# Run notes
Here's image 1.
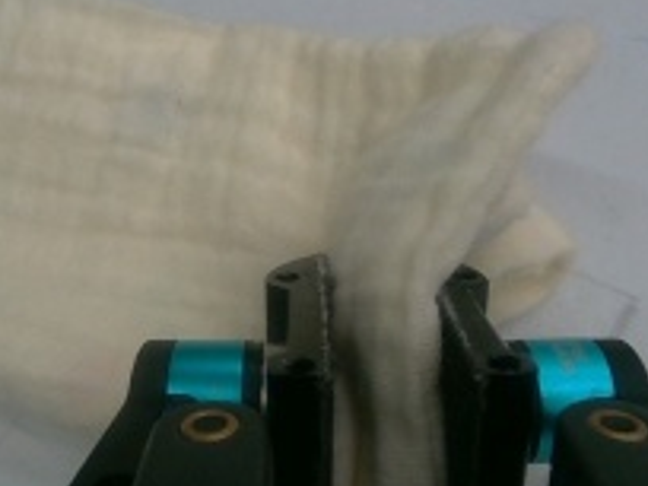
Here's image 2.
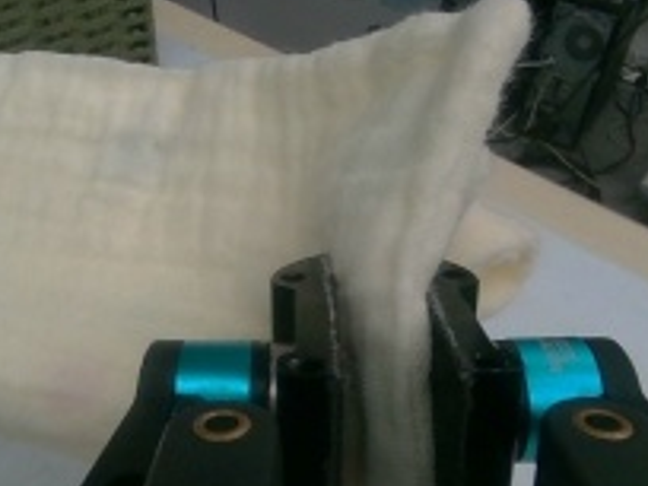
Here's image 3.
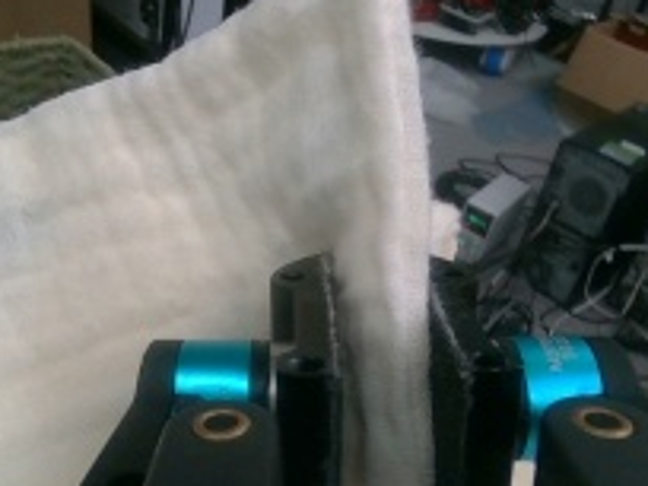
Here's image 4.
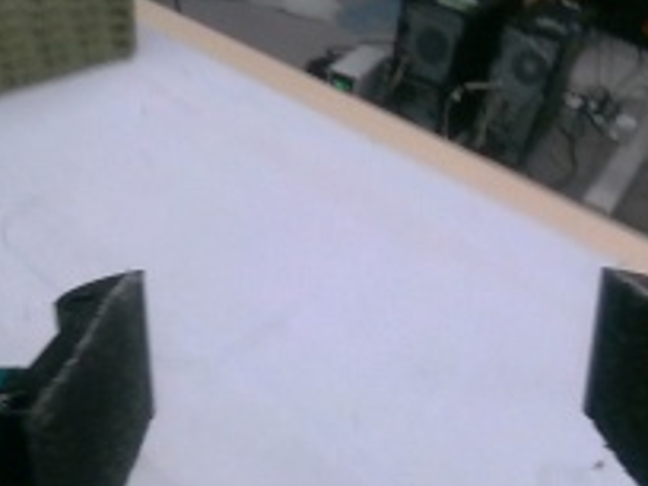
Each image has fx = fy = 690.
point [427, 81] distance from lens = 171.1 centimeters.
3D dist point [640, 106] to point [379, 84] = 96.5 centimeters.
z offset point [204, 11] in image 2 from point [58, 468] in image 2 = 204.9 centimeters.
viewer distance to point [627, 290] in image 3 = 157.6 centimeters.
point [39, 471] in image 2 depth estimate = 23.5 centimeters.
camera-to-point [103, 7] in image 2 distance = 41.9 centimeters.
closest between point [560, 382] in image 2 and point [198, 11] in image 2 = Point [560, 382] in image 2.
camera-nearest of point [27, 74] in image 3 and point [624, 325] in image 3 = Point [27, 74] in image 3.
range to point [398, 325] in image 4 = 31.9 centimeters.
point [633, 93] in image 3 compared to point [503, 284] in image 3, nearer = Point [503, 284] in image 3.
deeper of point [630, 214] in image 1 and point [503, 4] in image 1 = Point [503, 4] in image 1.
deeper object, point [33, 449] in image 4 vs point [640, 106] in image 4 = Point [640, 106] in image 4.
